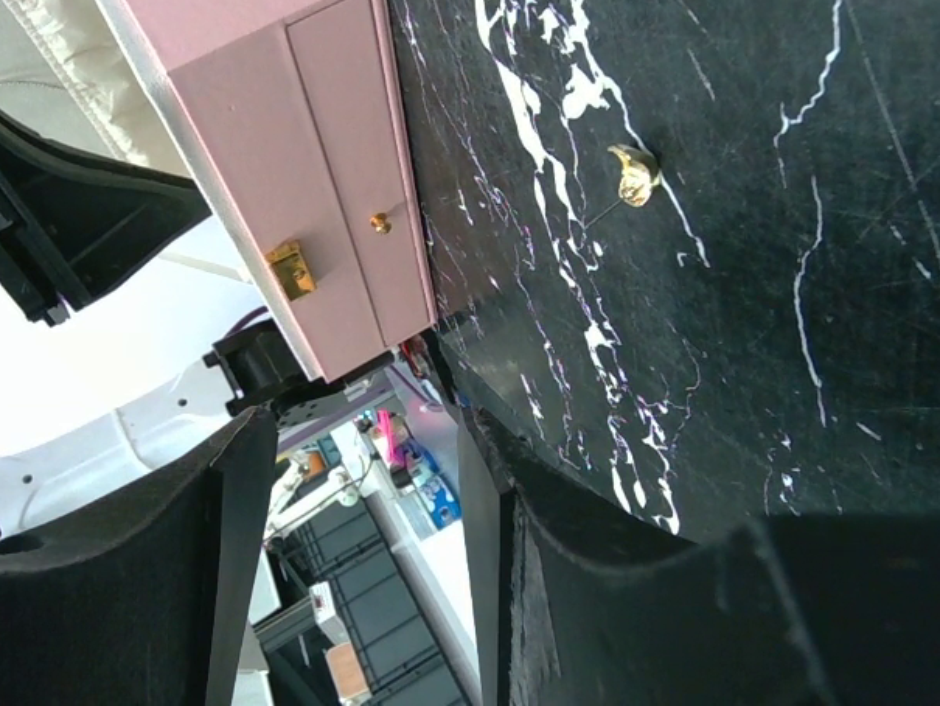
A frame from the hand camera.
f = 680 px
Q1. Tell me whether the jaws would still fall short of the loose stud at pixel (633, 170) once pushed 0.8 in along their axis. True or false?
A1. True

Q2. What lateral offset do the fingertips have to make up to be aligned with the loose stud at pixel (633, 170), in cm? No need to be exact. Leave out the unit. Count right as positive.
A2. 6

